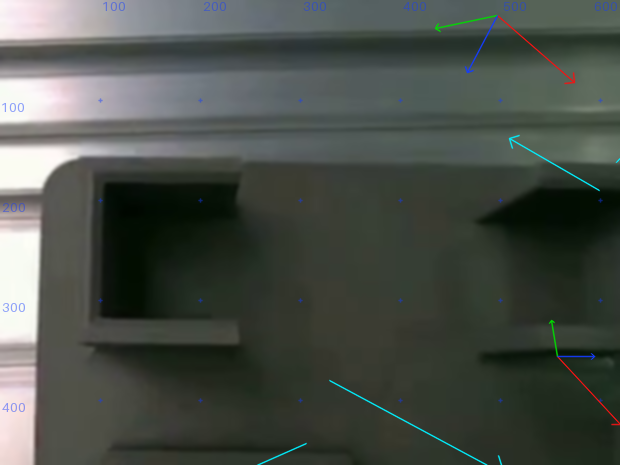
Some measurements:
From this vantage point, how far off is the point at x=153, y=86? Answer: 218mm
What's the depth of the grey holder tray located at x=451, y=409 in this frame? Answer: 207mm
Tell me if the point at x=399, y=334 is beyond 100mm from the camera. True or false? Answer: True
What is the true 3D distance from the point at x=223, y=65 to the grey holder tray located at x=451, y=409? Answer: 105mm
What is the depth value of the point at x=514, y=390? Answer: 210mm
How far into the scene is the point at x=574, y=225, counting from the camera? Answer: 213mm
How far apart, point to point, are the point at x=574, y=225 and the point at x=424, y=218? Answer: 35mm
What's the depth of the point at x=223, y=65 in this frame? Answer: 221mm
